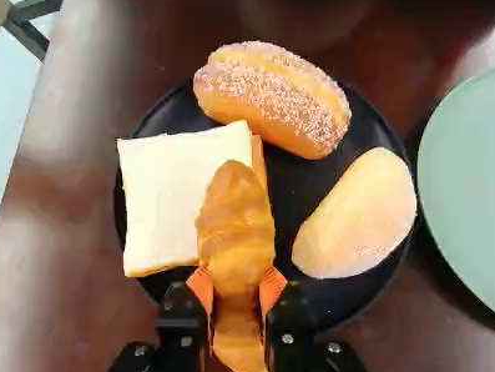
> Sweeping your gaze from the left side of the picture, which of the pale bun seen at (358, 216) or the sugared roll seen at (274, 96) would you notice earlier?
The sugared roll
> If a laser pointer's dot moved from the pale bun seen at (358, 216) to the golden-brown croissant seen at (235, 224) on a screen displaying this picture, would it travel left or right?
Left
